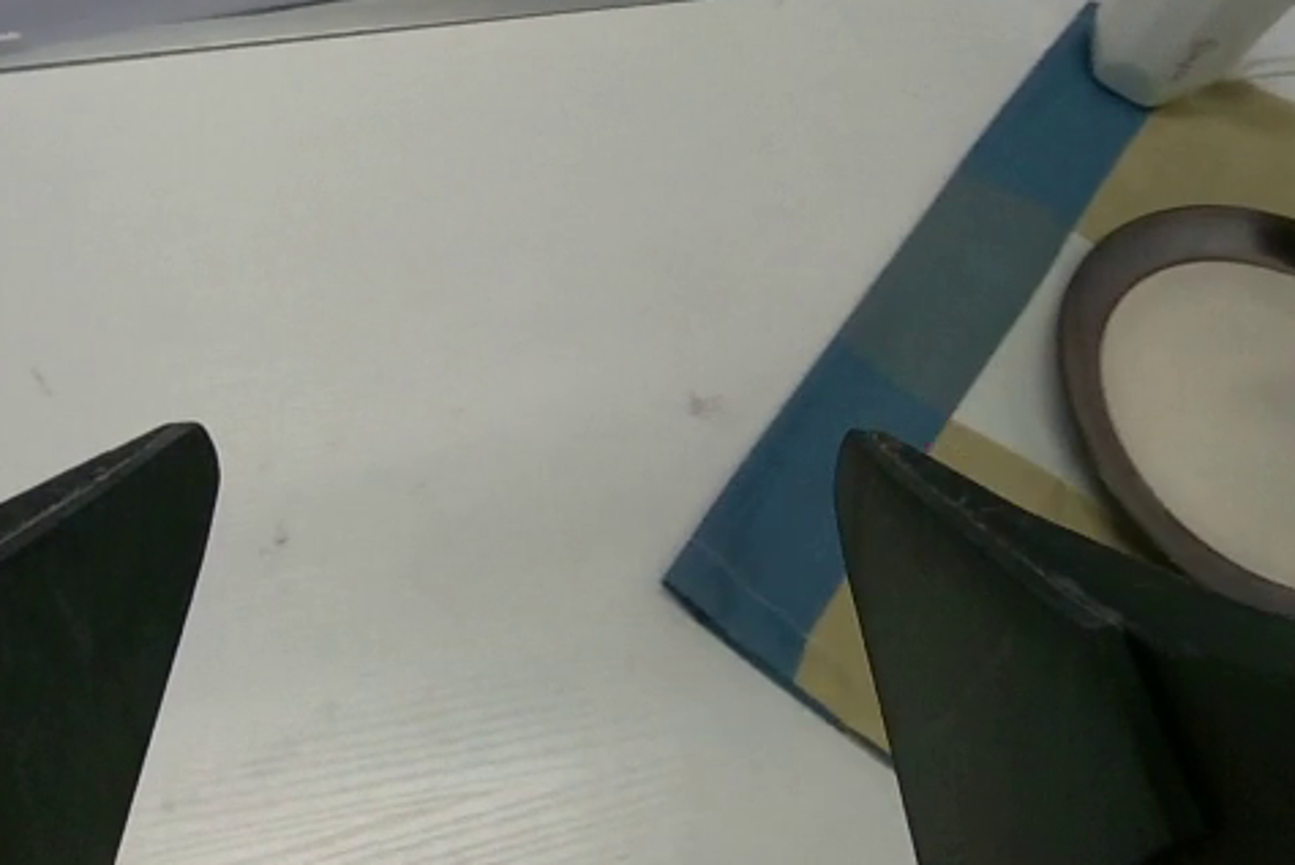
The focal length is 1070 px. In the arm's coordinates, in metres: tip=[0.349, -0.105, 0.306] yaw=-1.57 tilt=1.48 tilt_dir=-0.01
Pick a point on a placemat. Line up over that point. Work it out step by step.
Placemat: pixel (941, 358)
Going straight down, the gripper lands at: (485, 817)
Offset right in the picture ≈ 0.205 m
Offset up in the picture ≈ 0.200 m
Picture right, in the arm's axes = (cos(yaw), sin(yaw)) = (cos(-1.57), sin(-1.57)) = (0.001, -1.000)
Picture up, in the arm's axes = (-sin(yaw), cos(yaw)) = (1.000, 0.001)
Move = offset right · picture right + offset up · picture up = 0.205 · (0.001, -1.000) + 0.200 · (1.000, 0.001) = (0.200, -0.205) m
Goal = tip + move = (0.349, -0.105) + (0.200, -0.205) = (0.549, -0.310) m
Length of the move = √(0.200² + (-0.205)²) = 0.286 m
Already lined up (within 0.02 m)? 0.286 ≥ 0.02, so no
